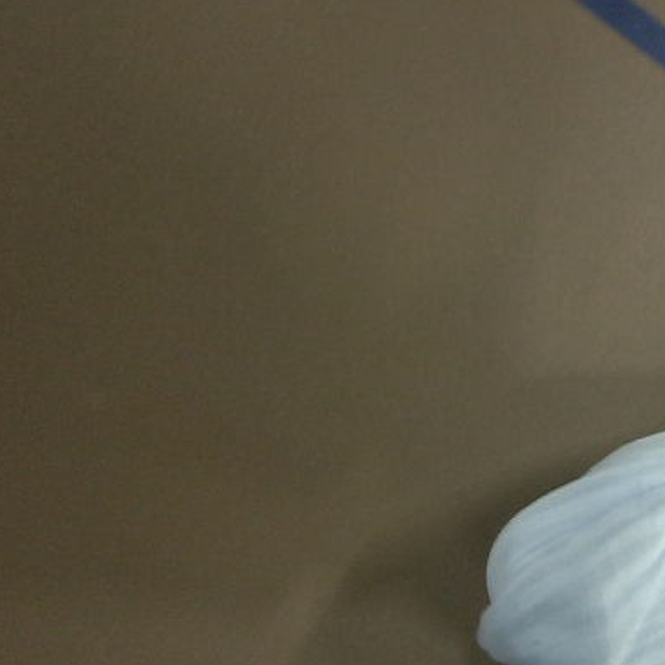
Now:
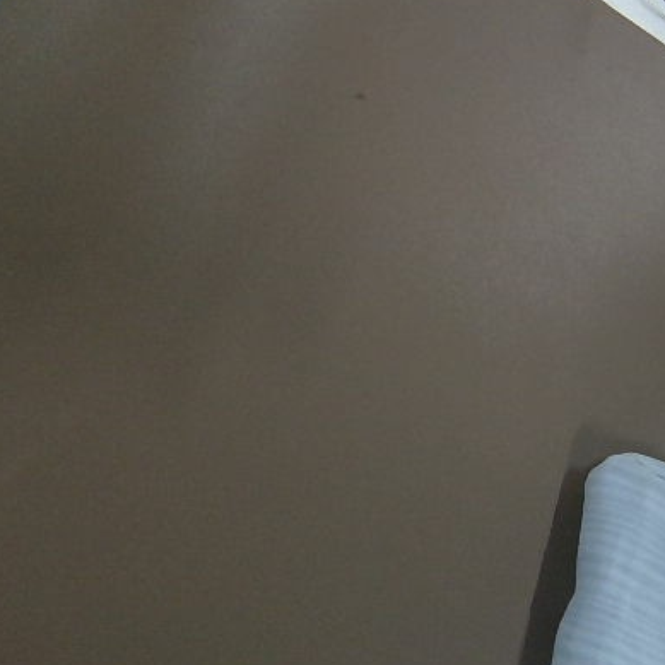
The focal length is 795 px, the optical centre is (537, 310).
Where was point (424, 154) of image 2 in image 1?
out of view
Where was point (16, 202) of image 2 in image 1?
out of view
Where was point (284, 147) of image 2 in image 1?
out of view
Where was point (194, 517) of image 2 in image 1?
out of view
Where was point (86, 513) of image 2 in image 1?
out of view
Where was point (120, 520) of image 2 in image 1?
out of view
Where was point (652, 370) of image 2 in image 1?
out of view
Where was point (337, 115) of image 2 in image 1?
out of view
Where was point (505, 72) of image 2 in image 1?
out of view
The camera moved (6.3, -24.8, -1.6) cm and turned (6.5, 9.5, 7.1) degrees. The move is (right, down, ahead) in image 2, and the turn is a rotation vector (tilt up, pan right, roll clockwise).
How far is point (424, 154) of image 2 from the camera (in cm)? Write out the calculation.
Same point in image 1: out of view, so can't triangulate
Depth ≈ 32.0 cm
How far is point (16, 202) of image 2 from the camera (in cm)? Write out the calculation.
Same point in image 1: out of view, so can't triangulate
Depth ≈ 24.5 cm
